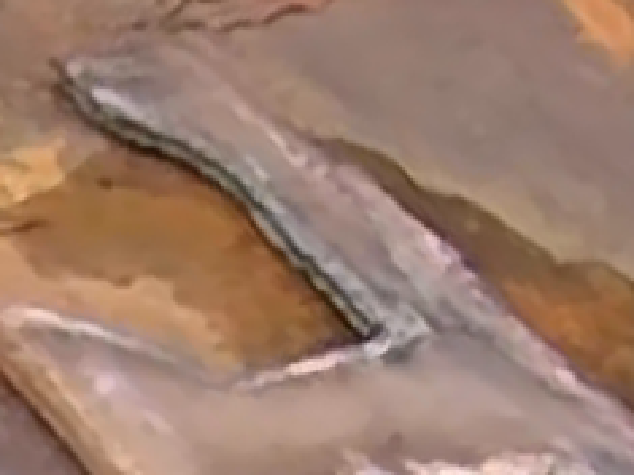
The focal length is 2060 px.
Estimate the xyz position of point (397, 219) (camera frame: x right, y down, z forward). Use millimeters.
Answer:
(23, -5, 585)

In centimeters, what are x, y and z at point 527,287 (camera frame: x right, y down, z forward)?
(5.8, 1.4, 57.9)

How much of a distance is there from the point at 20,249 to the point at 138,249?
33mm

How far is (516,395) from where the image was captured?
529 mm

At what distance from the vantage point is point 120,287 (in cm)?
54.8

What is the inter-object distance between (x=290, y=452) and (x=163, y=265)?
0.092m

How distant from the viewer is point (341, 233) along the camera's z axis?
57.3cm

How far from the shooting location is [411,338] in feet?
1.769

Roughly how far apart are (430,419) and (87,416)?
0.087m

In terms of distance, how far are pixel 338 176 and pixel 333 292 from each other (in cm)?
5.3

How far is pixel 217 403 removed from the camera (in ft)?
1.633

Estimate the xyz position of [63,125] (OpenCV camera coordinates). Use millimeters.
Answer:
(-76, -34, 611)

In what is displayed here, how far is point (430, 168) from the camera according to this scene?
631 millimetres

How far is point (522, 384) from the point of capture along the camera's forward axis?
1.750ft

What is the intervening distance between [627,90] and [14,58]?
0.643 ft

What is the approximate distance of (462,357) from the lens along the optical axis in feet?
1.767

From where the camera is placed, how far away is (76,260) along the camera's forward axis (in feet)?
1.840

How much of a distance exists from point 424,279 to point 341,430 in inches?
2.97
